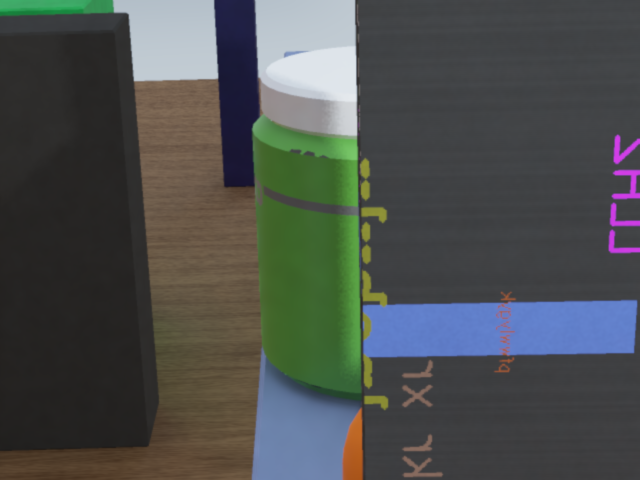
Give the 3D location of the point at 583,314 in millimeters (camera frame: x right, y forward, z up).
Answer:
(44, 210, -13)

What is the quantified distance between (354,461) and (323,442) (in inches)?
3.31

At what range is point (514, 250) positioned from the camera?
207mm

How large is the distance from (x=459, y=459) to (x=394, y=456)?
0.011 m

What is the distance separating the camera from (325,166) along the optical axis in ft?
1.310

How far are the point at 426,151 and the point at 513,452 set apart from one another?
5.7 centimetres

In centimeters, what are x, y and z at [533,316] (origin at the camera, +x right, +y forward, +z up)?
(3.6, 21.1, -1.3)

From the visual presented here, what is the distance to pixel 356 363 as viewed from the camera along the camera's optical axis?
1.377 feet

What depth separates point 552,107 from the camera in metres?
0.198

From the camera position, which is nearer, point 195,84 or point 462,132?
point 462,132

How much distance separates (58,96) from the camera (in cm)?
195.0

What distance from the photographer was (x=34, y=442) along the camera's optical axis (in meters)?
2.159

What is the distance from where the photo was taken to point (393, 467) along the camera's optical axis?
0.221 m

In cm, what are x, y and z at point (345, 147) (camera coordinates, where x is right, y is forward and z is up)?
(0.8, 39.8, 2.9)

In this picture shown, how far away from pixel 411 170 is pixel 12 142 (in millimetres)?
1847

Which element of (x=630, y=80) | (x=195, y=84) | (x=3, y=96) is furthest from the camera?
(x=195, y=84)

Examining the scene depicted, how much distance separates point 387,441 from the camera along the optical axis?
219mm

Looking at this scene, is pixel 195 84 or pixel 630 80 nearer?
pixel 630 80

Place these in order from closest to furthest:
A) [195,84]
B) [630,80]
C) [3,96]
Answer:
[630,80]
[3,96]
[195,84]

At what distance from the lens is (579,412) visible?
0.711 ft

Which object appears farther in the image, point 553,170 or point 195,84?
point 195,84

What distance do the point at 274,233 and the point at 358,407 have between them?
0.066m
